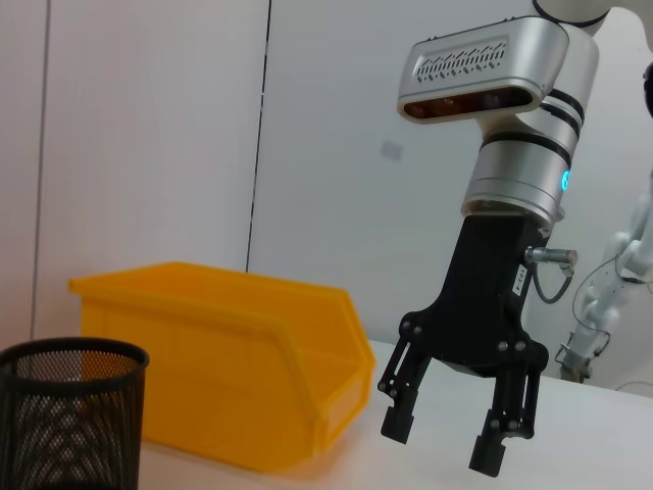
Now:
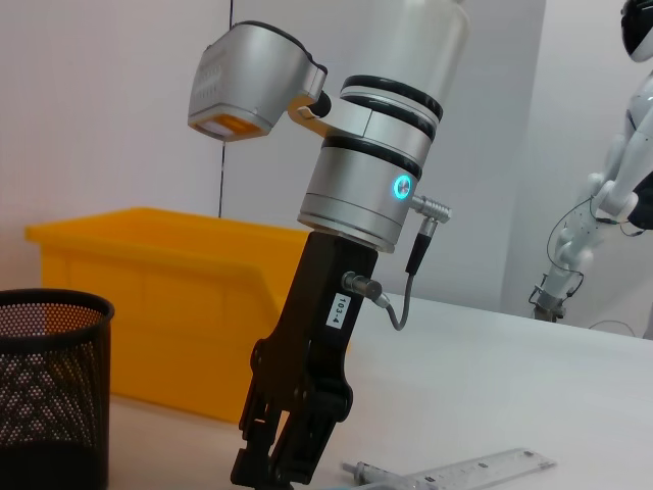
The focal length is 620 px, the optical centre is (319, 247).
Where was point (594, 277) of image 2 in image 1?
[621, 336]
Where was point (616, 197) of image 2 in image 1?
[642, 257]
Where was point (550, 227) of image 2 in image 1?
[576, 285]
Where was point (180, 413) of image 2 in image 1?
[204, 461]
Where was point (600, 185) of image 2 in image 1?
[625, 244]
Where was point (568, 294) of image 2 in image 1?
[595, 353]
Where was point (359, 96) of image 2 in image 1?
moved
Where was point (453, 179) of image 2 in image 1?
hidden
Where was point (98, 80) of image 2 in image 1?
[139, 143]
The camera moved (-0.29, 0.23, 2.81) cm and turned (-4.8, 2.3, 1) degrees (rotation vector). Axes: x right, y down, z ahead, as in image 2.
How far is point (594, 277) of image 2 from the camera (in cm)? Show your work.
In image 1: (621, 336)
Lens distortion: small
Without the rotation = (621, 336) rotated by (4.8, -2.3, -1) degrees = (590, 277)
Disparity in x = 590 − 594 = -4 px, too small to triangulate
Depth by eye ≈ 209.6 cm
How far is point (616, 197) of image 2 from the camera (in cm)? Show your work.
In image 1: (642, 257)
Lens distortion: small
Without the rotation = (642, 257) rotated by (4.8, -2.3, -1) degrees = (611, 200)
Disparity in x = 611 − 616 = -5 px, too small to triangulate
Depth by eye ≈ 183.2 cm
